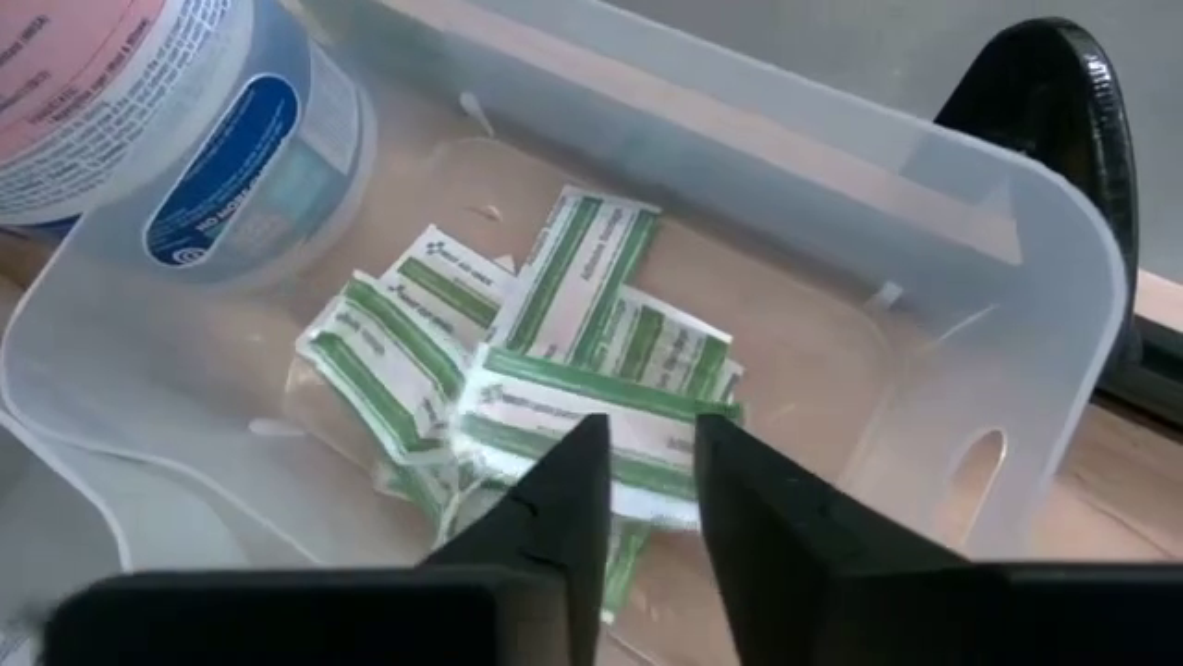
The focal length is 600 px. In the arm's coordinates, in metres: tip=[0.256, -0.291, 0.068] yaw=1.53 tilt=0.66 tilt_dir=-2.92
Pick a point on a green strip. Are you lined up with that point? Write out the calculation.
Green strip: pixel (466, 302)
Going straight down, the gripper lands at: (681, 455)
Gap right in the image ≈ -0.066 m
Gap up in the image ≈ 0.049 m
Image right, in the arm's axes = (cos(yaw), sin(yaw)) = (cos(1.53), sin(1.53)) = (0.041, 0.999)
Image up, in the arm's axes = (-sin(yaw), cos(yaw)) = (-0.999, 0.041)
Move = gap right × image right + gap up × image up = -0.066 × (0.041, 0.999) + 0.049 × (-0.999, 0.041) = (-0.052, -0.064) m
New position = tip + move = (0.256, -0.291) + (-0.052, -0.064) = (0.204, -0.355) m
Length of the move = √((-0.052)² + (-0.064)²) = 0.082 m
Lined up (within 0.02 m)? 0.082 ≥ 0.02, so no
